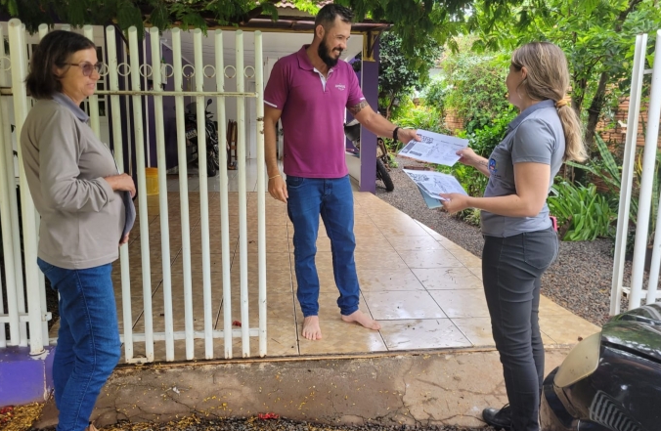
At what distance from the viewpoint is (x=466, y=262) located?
5.02 metres

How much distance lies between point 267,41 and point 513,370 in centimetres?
799

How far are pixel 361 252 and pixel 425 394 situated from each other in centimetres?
268

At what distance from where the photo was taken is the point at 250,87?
10952 mm

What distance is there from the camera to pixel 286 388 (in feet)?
9.16

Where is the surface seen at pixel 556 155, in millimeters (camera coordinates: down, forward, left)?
(-232, 2039, -882)

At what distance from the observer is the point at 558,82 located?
2.03 metres

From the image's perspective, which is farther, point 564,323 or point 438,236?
point 438,236

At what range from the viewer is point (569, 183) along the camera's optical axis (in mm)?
7443

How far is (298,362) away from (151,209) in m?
4.62

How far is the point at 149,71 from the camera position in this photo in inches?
114

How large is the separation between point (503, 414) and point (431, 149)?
4.47 ft

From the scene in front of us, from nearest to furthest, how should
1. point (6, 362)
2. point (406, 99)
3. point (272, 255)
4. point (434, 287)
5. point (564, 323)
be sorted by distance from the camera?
point (6, 362) → point (564, 323) → point (434, 287) → point (272, 255) → point (406, 99)

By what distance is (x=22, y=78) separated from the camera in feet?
7.93

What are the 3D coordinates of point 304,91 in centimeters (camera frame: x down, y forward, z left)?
(-72, 304, 15)

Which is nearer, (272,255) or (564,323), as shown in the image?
(564,323)

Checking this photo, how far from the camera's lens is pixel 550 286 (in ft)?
16.1

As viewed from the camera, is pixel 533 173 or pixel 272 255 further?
pixel 272 255

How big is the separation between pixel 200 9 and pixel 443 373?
349cm

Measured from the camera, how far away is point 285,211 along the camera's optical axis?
24.8 feet

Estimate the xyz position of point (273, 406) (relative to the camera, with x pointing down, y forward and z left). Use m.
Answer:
(0.97, 2.67, 0.29)

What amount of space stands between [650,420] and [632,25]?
657 cm

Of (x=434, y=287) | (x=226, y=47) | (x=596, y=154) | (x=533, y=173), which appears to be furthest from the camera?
(x=226, y=47)
